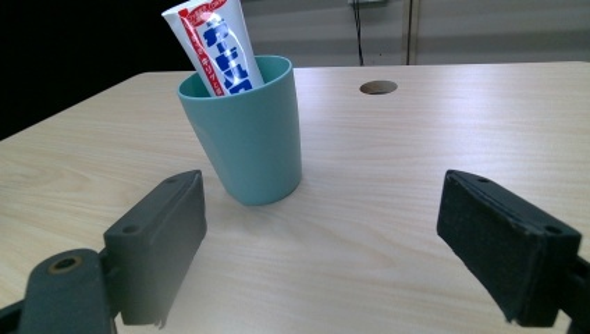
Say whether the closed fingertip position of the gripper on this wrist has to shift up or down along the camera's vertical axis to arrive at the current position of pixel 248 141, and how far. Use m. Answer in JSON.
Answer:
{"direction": "up", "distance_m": 0.024}

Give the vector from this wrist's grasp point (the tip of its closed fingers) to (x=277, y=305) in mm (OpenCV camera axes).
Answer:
(-19, 77, 68)

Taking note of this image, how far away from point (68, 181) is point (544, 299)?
1.353 feet

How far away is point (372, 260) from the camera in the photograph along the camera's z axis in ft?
0.640

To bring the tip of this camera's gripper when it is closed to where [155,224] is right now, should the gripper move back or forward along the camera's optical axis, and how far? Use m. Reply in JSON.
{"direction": "back", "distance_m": 0.045}

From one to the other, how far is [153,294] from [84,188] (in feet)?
1.050

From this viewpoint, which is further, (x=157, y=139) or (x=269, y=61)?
(x=157, y=139)

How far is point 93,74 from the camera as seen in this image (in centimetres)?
109.3

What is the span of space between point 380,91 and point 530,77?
177 millimetres

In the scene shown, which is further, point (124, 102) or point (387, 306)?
point (124, 102)

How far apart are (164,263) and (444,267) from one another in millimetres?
170

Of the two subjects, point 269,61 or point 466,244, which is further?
point 269,61

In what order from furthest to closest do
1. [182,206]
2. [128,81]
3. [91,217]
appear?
[128,81]
[91,217]
[182,206]

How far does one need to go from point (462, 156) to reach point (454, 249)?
0.202 meters

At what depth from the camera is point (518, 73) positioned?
0.379 meters

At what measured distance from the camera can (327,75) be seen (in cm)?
47.6

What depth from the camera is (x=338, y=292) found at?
0.181m

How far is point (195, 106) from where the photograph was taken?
19.9 centimetres

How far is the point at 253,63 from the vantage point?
0.235 meters

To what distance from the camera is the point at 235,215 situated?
250mm

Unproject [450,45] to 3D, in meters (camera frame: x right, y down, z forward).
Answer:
(0.668, -0.522, 1.291)

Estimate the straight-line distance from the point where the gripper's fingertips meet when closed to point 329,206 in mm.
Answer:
132

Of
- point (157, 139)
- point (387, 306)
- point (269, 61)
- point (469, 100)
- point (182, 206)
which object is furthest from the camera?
point (157, 139)

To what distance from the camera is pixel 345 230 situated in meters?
0.218

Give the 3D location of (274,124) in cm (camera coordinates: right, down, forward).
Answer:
(-1.4, -2.9, 21.2)

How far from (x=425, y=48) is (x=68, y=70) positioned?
139.5 centimetres

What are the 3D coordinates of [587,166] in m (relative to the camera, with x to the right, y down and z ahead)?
(0.225, 0.000, 0.231)
